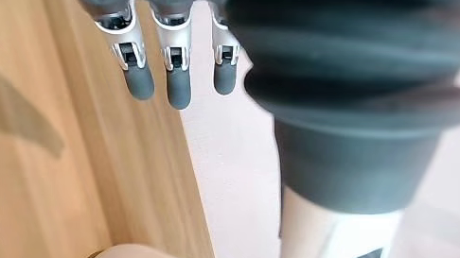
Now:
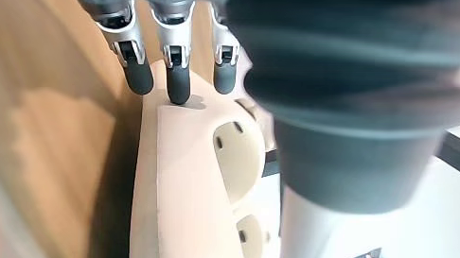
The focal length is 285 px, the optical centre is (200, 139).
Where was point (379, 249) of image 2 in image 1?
on the gripper
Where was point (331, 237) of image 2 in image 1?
on the gripper
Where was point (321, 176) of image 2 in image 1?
on the gripper
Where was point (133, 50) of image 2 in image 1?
on the gripper
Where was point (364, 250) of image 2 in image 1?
on the gripper
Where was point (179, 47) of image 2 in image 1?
on the gripper
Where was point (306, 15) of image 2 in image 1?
on the gripper
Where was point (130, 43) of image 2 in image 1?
on the gripper
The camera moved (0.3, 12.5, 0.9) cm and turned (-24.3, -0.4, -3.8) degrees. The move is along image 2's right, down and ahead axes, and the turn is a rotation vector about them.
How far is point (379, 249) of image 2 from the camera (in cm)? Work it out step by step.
Same point in image 1: it moves with the camera, so can't triangulate
Depth by eye ≈ 7.2 cm
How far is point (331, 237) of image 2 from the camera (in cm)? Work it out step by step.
Same point in image 1: it moves with the camera, so can't triangulate
Depth by eye ≈ 7.2 cm
